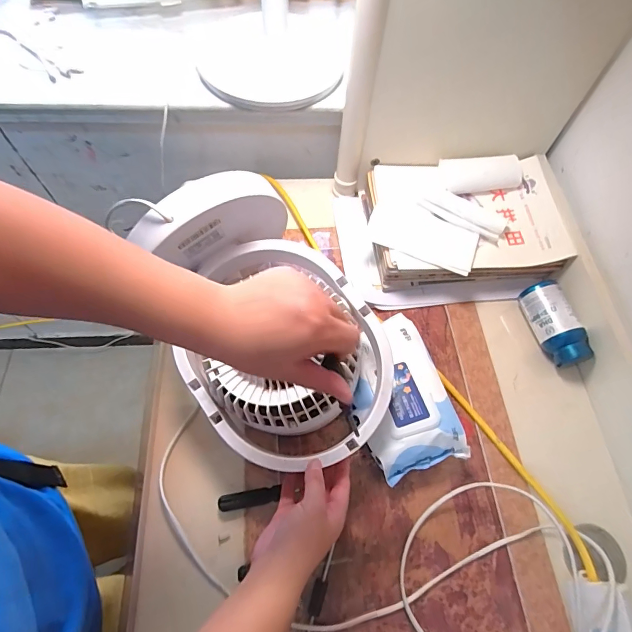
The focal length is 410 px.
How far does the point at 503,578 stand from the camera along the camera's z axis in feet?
1.492

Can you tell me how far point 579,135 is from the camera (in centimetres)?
60.7

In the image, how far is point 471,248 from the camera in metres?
0.583

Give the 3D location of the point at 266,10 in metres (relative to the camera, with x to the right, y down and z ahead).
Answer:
(-0.080, -0.491, 0.652)

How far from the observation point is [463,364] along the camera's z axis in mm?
568

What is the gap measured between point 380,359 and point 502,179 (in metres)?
0.380

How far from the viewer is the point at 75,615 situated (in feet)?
1.202

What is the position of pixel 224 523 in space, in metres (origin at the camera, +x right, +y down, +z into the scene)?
(-0.105, 0.239, 0.468)

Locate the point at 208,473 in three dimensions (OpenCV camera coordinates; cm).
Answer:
(-13.0, 19.1, 49.1)

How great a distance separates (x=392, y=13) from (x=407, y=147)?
0.198 m

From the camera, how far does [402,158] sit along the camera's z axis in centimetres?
65.2

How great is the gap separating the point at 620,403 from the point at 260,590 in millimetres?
470

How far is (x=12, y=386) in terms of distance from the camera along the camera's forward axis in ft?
4.271

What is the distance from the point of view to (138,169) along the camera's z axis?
2.411 feet

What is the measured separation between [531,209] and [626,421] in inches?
12.70

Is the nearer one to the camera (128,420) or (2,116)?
(2,116)

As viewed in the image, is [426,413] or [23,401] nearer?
[426,413]

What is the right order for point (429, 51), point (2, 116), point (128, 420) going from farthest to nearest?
1. point (128, 420)
2. point (2, 116)
3. point (429, 51)

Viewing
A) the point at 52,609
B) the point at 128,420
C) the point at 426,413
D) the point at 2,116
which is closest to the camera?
the point at 52,609

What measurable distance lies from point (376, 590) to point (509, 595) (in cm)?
14.7

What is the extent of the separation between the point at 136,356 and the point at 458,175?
114.8 centimetres

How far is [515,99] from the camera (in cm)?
59.2

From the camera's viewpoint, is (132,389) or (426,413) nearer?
(426,413)
